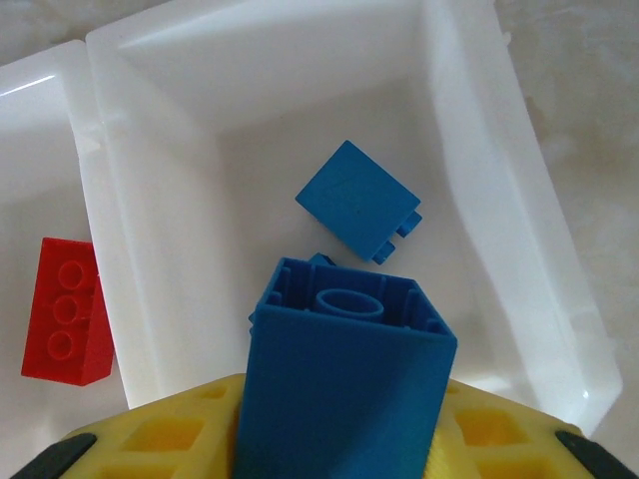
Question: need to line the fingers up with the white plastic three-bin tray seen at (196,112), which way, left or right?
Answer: Left

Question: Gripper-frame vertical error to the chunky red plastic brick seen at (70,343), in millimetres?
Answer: 46 millimeters down

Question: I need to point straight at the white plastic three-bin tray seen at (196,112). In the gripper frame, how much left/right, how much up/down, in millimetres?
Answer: 52 millimeters to the left and 51 millimeters up

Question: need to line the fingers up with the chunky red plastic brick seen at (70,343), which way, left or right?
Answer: Left

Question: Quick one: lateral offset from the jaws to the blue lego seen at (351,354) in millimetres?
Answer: 4 millimeters to the right

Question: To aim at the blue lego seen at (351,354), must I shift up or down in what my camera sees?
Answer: Up

